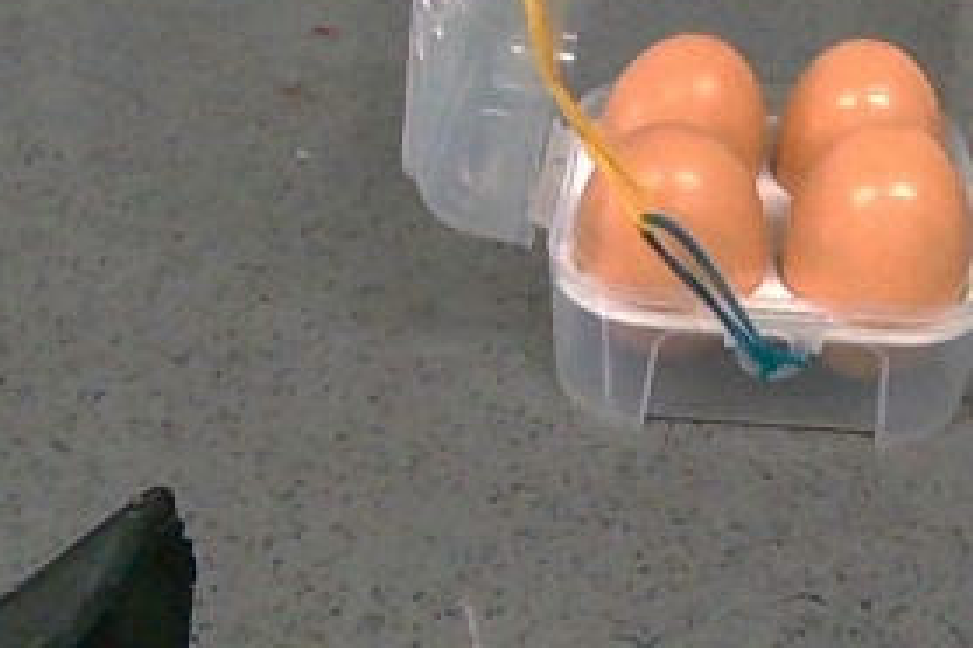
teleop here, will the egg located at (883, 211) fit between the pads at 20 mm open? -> no
